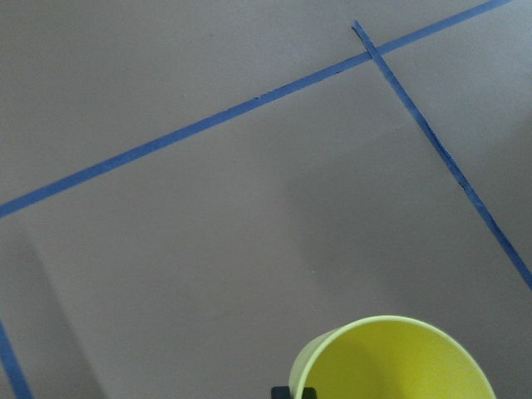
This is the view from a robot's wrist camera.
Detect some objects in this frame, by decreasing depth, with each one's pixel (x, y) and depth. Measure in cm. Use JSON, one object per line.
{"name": "blue tape", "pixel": [28, 199], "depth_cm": 30.7}
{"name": "blue tape", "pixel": [16, 376], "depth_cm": 27.0}

